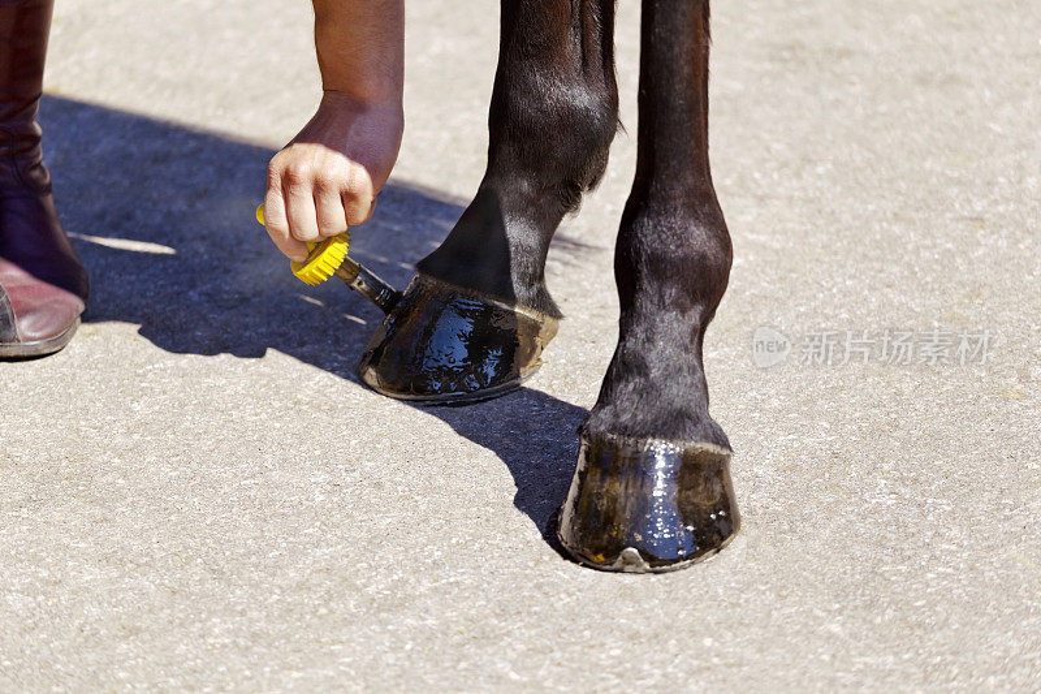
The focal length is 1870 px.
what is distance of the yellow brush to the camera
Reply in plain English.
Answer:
The depth is 1.50 metres.
